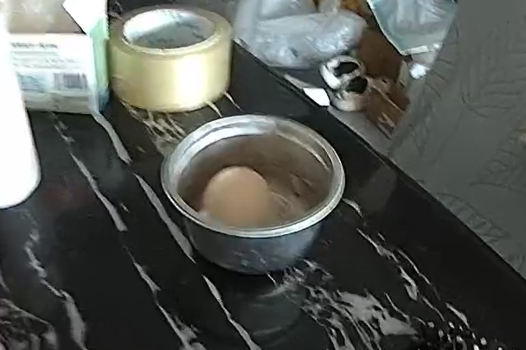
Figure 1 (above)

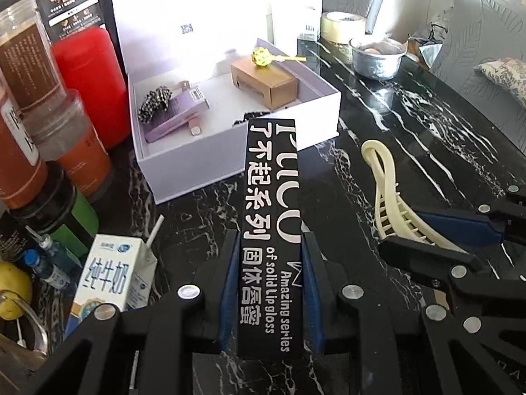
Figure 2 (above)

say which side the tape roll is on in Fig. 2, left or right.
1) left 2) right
2) right
